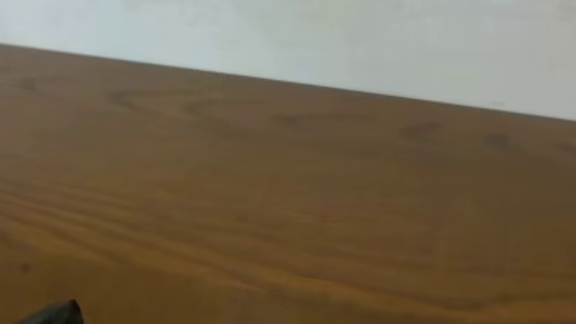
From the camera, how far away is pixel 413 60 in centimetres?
58.2

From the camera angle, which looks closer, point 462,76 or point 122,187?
point 122,187

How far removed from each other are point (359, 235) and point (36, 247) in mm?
229

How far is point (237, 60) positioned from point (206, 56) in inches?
1.62

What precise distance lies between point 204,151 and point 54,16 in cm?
35.1

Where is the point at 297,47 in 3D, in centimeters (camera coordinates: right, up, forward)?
(1.3, 14.0, 61.1)

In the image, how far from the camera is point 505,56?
55.1cm

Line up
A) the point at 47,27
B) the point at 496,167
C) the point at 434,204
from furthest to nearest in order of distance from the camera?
the point at 47,27, the point at 496,167, the point at 434,204

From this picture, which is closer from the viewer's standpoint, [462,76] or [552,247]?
[552,247]

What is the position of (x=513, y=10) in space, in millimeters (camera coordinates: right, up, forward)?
(246, 166, 524)

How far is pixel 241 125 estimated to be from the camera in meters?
0.527

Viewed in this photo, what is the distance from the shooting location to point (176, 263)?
351mm

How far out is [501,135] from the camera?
0.532m

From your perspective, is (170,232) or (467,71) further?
(467,71)

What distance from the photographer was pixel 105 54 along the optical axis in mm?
686

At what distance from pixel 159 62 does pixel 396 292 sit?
46.8 centimetres

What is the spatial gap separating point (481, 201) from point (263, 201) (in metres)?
0.188

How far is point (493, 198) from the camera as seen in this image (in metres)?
0.427

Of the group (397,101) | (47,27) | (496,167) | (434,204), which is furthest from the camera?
(47,27)

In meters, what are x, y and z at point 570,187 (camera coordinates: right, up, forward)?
(0.263, -0.024, 0.445)

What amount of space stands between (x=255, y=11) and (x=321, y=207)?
0.297 meters

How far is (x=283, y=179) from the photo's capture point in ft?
1.455

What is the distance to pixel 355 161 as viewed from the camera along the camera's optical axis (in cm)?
47.3
